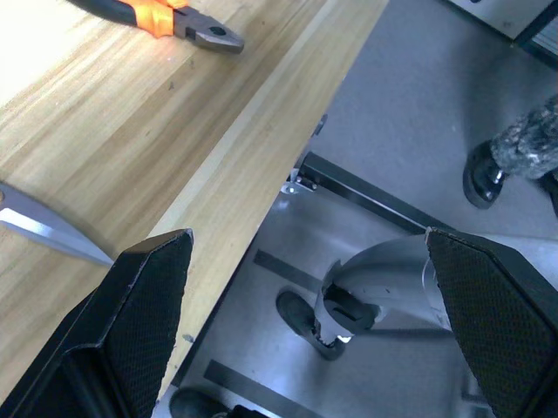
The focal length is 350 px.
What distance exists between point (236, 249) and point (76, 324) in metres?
0.149

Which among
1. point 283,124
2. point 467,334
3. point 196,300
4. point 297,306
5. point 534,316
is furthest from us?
point 297,306

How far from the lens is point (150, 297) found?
0.074m

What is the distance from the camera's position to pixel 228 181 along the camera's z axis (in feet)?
0.743

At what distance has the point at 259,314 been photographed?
89.1cm

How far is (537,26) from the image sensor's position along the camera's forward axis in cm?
137.1

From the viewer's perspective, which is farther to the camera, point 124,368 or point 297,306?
point 297,306

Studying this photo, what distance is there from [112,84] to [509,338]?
0.831 ft

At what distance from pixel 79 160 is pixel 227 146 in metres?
0.092

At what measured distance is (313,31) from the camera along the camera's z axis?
307mm

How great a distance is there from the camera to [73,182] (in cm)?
19.9

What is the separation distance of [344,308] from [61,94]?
0.426 m

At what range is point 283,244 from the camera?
1.001 m

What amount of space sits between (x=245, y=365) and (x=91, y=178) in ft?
2.443

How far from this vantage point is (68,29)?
239 millimetres

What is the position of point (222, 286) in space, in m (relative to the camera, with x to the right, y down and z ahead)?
(-0.032, 0.043, 0.199)

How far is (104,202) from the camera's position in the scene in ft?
0.654

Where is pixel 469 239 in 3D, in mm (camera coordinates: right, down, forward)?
(48, 7, 87)

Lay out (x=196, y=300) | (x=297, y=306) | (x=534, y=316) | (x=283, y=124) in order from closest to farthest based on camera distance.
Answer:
(x=534, y=316) → (x=196, y=300) → (x=283, y=124) → (x=297, y=306)

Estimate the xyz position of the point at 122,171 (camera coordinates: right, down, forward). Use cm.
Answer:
(-9.6, -2.4, 21.0)

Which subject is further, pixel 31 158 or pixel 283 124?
pixel 283 124

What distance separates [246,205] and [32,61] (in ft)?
0.556

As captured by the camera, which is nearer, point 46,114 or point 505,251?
point 505,251
